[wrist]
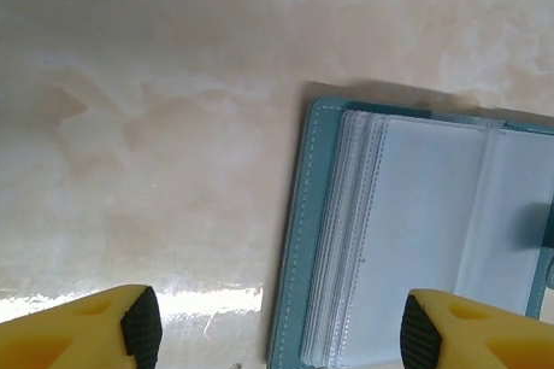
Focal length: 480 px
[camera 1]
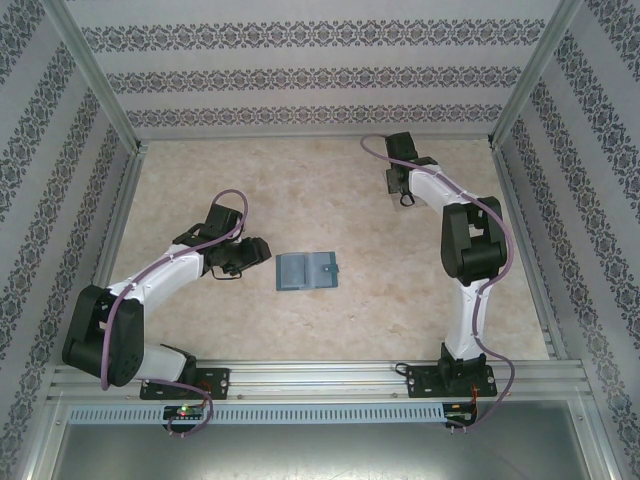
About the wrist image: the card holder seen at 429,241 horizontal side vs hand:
Right
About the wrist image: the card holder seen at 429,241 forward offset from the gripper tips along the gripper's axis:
0.079 m
